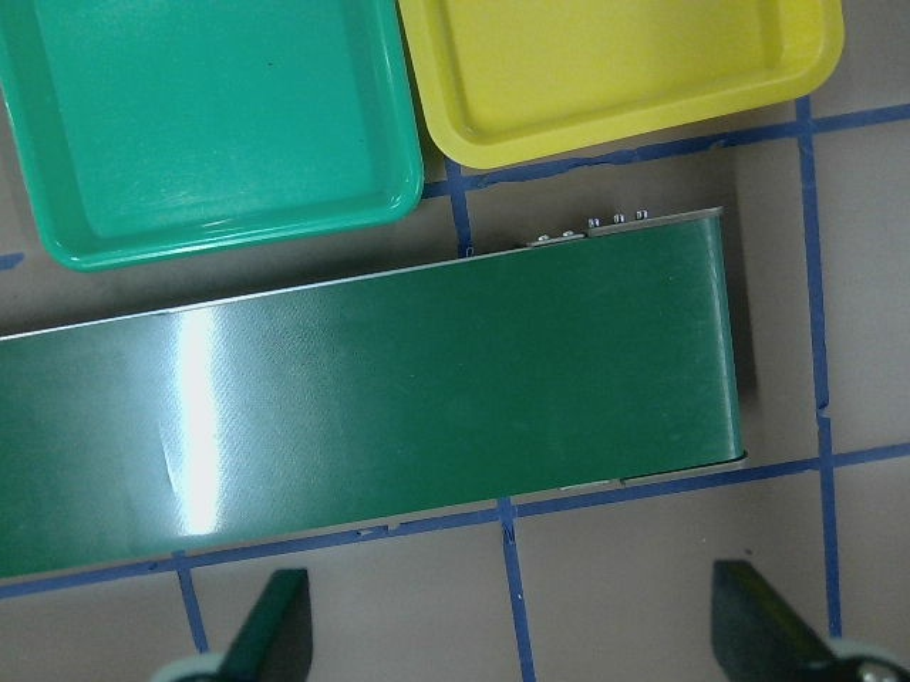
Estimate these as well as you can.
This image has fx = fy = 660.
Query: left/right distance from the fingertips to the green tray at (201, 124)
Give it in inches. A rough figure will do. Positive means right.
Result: -7
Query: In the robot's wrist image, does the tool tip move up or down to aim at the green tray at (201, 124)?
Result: up
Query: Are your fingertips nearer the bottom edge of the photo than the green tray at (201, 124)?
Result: yes
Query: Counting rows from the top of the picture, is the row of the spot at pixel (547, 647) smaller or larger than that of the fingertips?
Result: larger
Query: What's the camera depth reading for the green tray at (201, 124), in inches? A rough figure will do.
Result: 17
